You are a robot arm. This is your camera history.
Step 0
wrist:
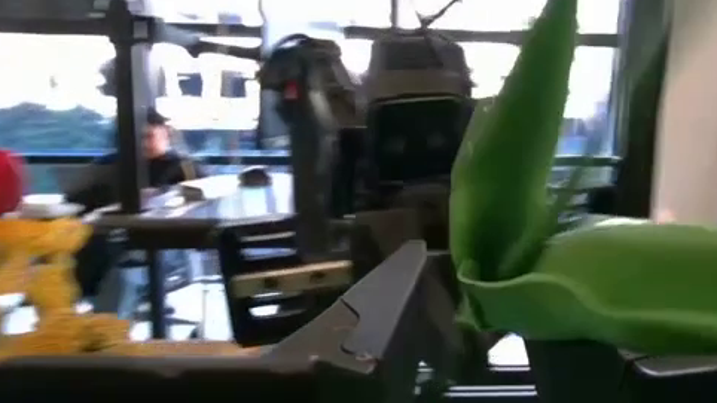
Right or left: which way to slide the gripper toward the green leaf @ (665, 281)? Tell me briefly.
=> Looks like right.
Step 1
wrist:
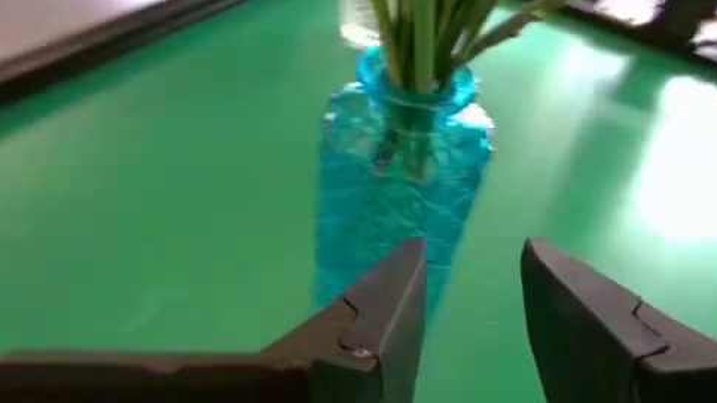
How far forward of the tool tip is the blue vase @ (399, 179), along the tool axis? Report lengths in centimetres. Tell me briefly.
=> 4.4 centimeters along the approach axis.
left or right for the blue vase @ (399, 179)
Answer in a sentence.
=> The answer is left.
